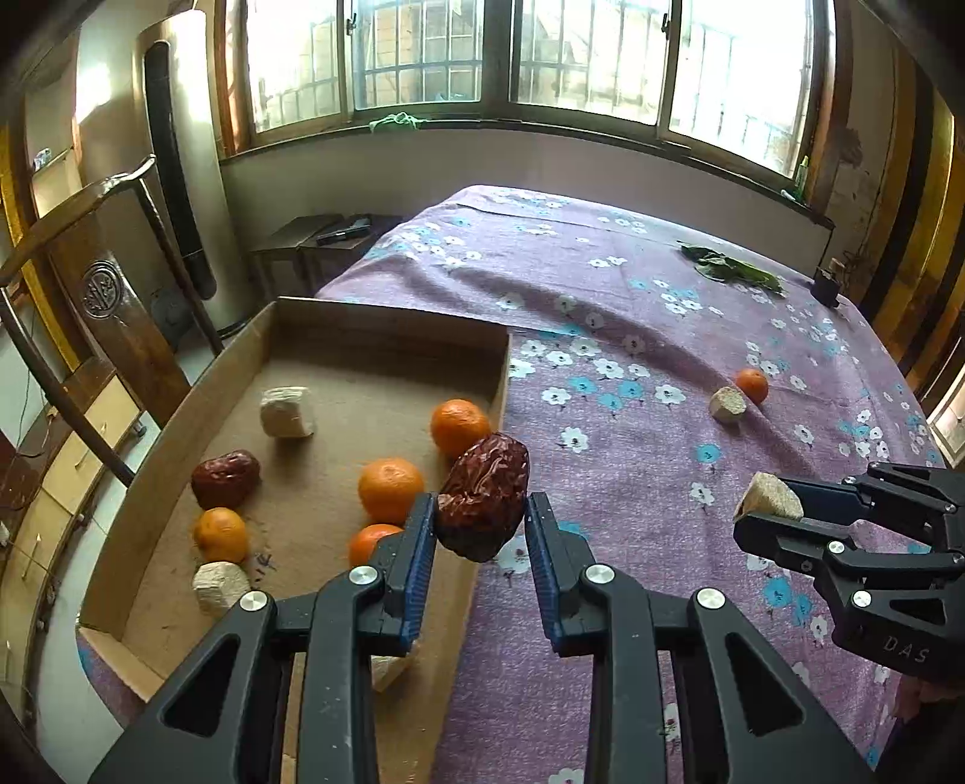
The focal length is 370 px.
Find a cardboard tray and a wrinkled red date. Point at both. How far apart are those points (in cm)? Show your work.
Cardboard tray: at (377, 368), depth: about 27.5 cm
Wrinkled red date: at (480, 502), depth: about 10.8 cm
Difference across the image: about 9.8 cm
Depth difference = 27.5 - 10.8 = 16.7 cm
Straight-line distance = sqrt(difference across the image^2 + depth difference^2) = sqrt(9.8^2 + 16.7^2) = 19.4 cm
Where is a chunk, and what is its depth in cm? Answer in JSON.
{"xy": [286, 409], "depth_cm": 20.1}
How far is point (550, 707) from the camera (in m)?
0.133
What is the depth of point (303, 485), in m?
0.203
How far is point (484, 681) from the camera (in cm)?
14.3
